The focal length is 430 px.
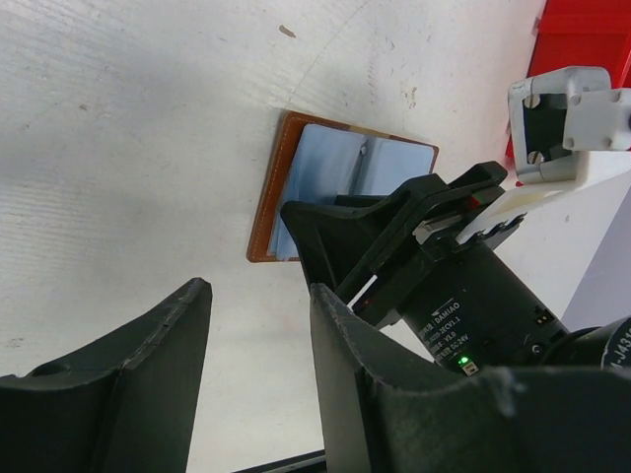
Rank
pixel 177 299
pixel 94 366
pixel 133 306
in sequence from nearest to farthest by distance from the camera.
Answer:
1. pixel 94 366
2. pixel 177 299
3. pixel 133 306

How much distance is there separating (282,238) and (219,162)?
0.07 metres

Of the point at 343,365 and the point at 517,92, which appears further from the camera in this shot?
the point at 517,92

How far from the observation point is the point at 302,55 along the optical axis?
10.36 inches

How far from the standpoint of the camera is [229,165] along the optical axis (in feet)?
0.85

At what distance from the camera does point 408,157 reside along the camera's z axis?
14.13 inches

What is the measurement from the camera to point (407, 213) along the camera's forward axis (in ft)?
0.66

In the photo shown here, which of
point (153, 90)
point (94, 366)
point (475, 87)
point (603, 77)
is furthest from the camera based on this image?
point (475, 87)

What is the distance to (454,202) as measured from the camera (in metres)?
0.20

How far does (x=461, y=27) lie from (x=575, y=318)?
0.64 meters

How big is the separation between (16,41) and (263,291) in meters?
0.21

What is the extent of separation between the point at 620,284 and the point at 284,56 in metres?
0.74

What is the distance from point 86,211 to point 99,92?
0.201ft

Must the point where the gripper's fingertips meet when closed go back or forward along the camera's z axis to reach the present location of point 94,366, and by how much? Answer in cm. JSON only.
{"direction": "back", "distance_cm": 7.7}

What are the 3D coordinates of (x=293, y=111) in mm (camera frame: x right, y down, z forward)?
(-15, -79, 271)

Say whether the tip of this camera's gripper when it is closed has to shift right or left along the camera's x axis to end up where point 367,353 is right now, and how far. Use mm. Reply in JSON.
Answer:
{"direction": "right", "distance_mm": 30}

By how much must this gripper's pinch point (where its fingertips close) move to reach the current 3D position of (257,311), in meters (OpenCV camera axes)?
(-0.024, 0.038, 0.171)

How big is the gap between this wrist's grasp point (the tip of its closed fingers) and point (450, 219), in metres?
0.10

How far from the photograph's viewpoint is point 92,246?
0.728ft

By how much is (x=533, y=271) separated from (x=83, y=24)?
61.2cm

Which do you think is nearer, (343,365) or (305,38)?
(343,365)

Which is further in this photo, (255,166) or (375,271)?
(255,166)

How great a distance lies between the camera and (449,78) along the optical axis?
1.172 ft

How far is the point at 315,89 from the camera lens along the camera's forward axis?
0.913ft

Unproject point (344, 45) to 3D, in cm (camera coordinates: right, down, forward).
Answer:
(1.8, -12.4, 28.1)

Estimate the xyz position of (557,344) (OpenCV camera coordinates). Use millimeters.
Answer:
(95, 43, 176)

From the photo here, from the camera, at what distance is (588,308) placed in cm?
77.4
